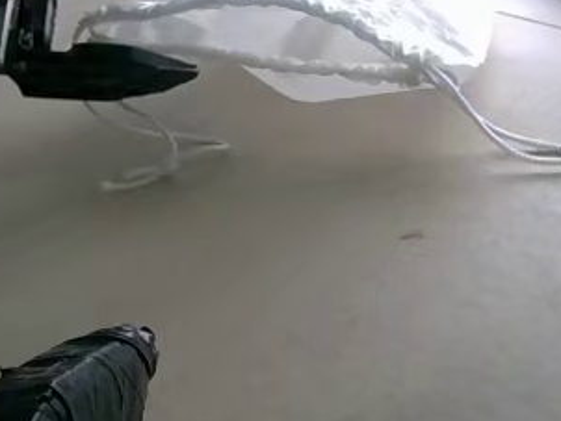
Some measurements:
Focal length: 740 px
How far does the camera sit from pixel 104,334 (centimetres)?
approximately 9.5 cm
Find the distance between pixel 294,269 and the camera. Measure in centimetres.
approximately 27.1 cm
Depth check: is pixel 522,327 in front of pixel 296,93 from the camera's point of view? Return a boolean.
true
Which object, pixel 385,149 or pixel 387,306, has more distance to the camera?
pixel 385,149
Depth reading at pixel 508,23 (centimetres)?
approximately 47.3 cm
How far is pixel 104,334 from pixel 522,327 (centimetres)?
approximately 16.5 cm
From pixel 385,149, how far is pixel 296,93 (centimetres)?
approximately 7.5 cm
